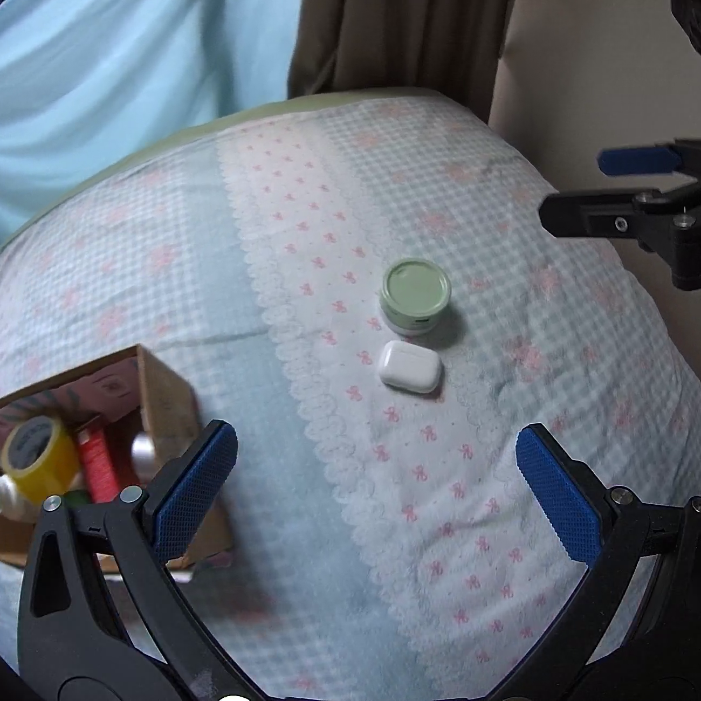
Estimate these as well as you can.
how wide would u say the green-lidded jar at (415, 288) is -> 6.4 centimetres
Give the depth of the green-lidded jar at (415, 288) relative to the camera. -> 31.6 centimetres
